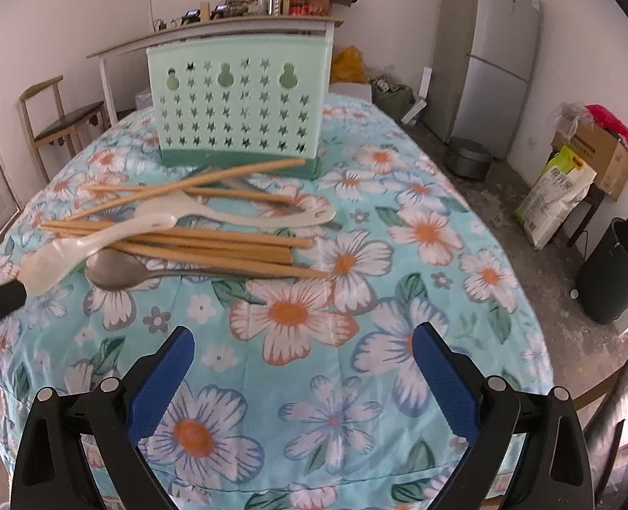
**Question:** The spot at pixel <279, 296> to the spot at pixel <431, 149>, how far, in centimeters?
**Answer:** 182.9 centimeters

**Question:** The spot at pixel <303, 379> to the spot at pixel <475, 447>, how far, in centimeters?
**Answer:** 9.5 centimeters

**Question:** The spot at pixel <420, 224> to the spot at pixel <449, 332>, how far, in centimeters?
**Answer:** 10.5 centimeters

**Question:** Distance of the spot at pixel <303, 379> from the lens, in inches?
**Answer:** 4.9 inches

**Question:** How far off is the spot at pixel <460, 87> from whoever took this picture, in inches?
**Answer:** 55.2 inches

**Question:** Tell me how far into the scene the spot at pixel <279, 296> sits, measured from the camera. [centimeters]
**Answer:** 16.1 centimeters

